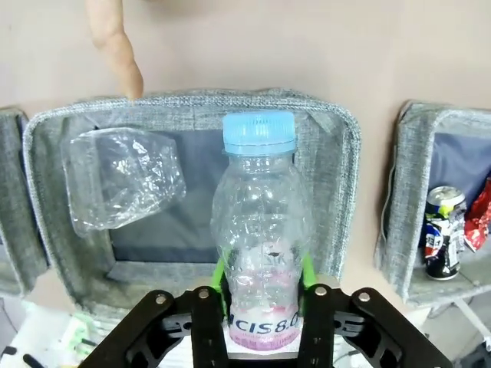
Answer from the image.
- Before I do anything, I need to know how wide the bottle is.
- That'd be about 1.6 inches.
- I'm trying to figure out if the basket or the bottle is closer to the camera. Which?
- Should be the bottle.
